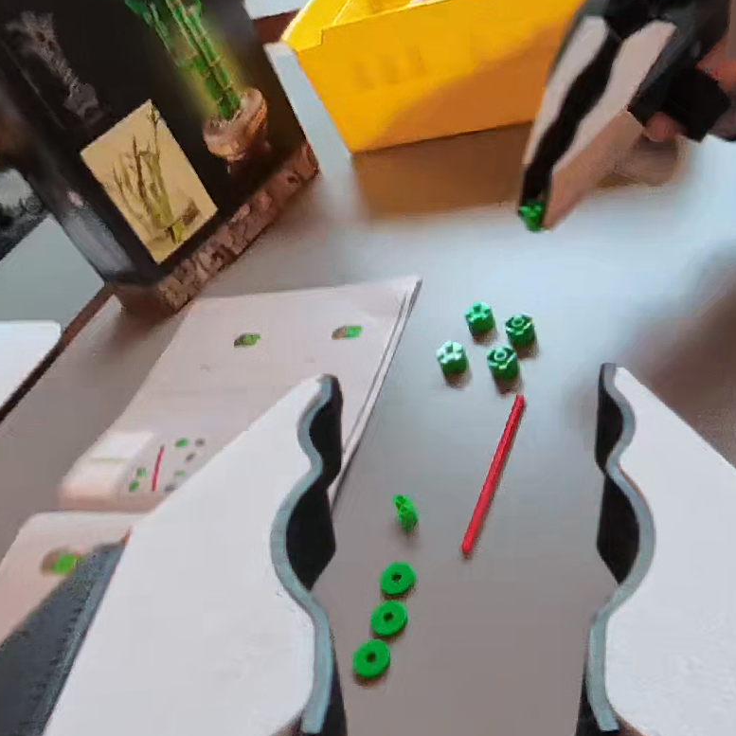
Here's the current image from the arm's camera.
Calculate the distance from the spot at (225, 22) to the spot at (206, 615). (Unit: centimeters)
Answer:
around 57.4 centimeters
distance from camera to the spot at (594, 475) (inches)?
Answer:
around 13.3 inches
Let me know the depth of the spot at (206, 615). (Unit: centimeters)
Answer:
around 8.3 centimeters
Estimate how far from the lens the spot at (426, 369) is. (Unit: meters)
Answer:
around 0.435 meters
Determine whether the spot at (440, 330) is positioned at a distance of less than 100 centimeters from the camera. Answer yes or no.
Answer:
yes
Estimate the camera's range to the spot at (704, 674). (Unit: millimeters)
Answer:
around 68 millimeters
